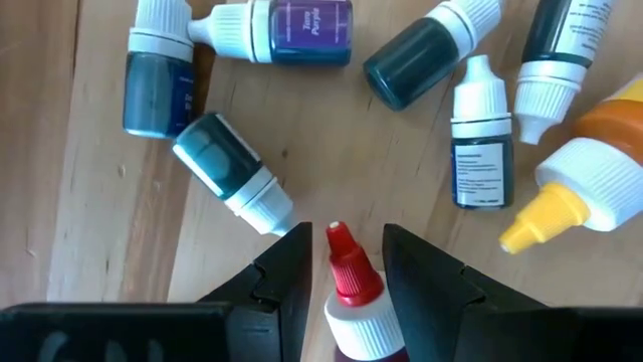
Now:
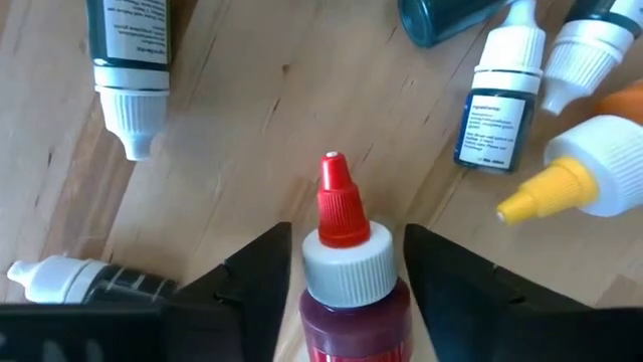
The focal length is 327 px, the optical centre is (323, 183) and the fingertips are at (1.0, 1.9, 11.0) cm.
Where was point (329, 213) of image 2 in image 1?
[341, 277]
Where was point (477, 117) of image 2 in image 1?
[464, 164]
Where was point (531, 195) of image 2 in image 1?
[527, 225]
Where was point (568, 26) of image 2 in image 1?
[524, 67]
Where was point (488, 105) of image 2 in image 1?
[470, 153]
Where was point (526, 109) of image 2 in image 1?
[505, 149]
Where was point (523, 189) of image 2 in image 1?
[519, 220]
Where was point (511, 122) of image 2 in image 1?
[495, 164]
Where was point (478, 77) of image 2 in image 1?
[456, 128]
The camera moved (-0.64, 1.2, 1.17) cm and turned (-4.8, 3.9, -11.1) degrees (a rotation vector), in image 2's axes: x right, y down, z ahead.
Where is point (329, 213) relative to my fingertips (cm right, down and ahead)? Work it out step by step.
Match in image 1: (341, 277)
Lens distortion: small
With the camera's turn undone = (341, 277) rotated by (4.8, -3.9, 11.1) degrees = (303, 248)
Parallax in y = 248 - 213 = 35 px
Pixels from centre = 248 - 183 = 65 px
Depth = (focal length * move down - pixels from centre * move ahead) / parallax = (327 * 1.2 - 65 * 1.17) / 35 = (392.4 - 76.05) / 35 = 316.35 / 35 = 9.0 cm
Right of the camera = (x - centre x) * depth / focal length = (329 - 323) * 9.0 / 327 = 0.2 cm
Down from the camera = (y - centre y) * depth / focal length = (213 - 183) * 9.0 / 327 = 0.8 cm
Offset = (right, down, depth) - fingertips = (0.2, 0.8, 9.0) - (1.0, 1.9, 11.0) = (-0.8, -1.1, -2.0) cm
Would closing now pinch that exact spot? maybe
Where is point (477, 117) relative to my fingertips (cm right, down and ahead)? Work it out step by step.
Match in image 1: (464, 164)
Lens distortion: small
With the camera's turn undone = (464, 164) rotated by (4.8, -3.9, 11.1) degrees = (443, 162)
Parallax in y = 162 - 117 = 45 px
Pixels from centre = 162 - 183 = -21 px
Depth = (focal length * move down - pixels from centre * move ahead) / parallax = (327 * 1.2 - (-21) * 1.17) / 45 = (392.4 - (-24.57)) / 45 = 416.97 / 45 = 9.3 cm
Right of the camera = (x - centre x) * depth / focal length = (477 - 323) * 9.3 / 327 = 4.4 cm
Down from the camera = (y - centre y) * depth / focal length = (117 - 183) * 9.3 / 327 = -1.9 cm
Offset = (right, down, depth) - fingertips = (4.4, -1.9, 9.3) - (1.0, 1.9, 11.0) = (3.4, -3.8, -1.7) cm
Would closing now pinch that exact spot? no
